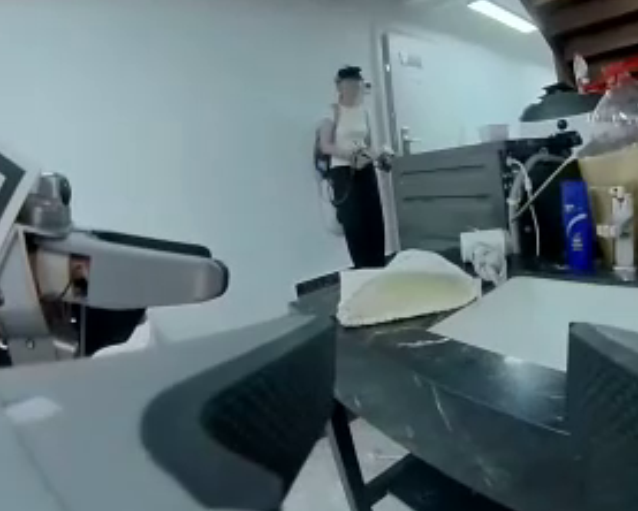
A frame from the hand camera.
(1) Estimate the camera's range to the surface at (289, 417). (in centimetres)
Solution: 8.8
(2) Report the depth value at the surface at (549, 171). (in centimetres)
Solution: 94.8
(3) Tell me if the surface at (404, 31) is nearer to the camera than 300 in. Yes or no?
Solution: yes
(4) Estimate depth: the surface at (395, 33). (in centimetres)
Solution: 263.9
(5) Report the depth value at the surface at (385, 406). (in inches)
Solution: 19.5
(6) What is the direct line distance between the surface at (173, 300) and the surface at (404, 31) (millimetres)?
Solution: 3283
